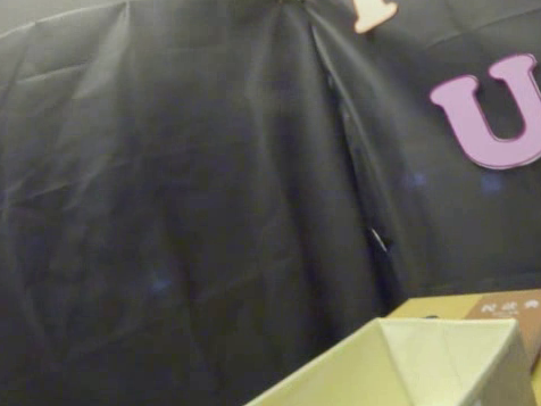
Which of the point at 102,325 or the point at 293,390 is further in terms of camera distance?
the point at 102,325

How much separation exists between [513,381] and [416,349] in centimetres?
14.5

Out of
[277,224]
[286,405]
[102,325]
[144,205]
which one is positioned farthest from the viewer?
[277,224]

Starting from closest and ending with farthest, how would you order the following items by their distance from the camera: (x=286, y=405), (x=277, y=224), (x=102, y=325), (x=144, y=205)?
(x=286, y=405) < (x=102, y=325) < (x=144, y=205) < (x=277, y=224)

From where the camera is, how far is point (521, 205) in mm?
767

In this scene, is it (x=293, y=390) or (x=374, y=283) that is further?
(x=374, y=283)

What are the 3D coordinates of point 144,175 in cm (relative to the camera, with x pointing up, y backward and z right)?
(9.1, -89.7, -31.9)

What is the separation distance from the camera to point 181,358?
30.52 inches

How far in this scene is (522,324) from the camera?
0.45 meters

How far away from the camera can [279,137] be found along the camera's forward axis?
43.40 inches

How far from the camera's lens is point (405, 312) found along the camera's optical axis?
0.90m

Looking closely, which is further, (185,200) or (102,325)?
(185,200)

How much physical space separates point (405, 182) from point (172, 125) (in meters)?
0.69

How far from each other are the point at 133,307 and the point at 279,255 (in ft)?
1.34

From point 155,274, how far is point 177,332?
15.7 cm

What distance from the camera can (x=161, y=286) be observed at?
0.83m

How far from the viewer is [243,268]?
36.47 inches

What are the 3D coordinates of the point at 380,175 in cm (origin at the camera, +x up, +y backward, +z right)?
(9.8, -108.6, 32.0)

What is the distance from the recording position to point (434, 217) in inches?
38.63

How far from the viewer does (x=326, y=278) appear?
3.350 ft

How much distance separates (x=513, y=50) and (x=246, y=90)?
738 mm

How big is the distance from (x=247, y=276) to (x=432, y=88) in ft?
2.48

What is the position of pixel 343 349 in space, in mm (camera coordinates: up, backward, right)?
(-192, -392, 78)
